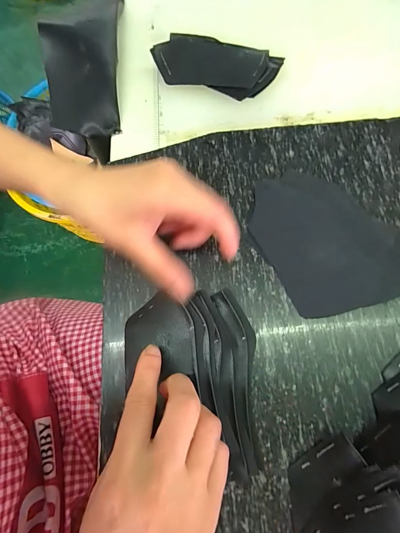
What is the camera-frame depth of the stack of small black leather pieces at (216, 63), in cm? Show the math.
Edge pixels: (150, 49), (275, 78)
True size across the line of sight ≈ 14.4 cm
Apparent size = √((275 - 150)² + (78 - 49)²) = 128 px
Focal length ≈ 290 px
Depth = focal length · true size / apparent size = 290 · 14.4 / 128 = 32.6 cm
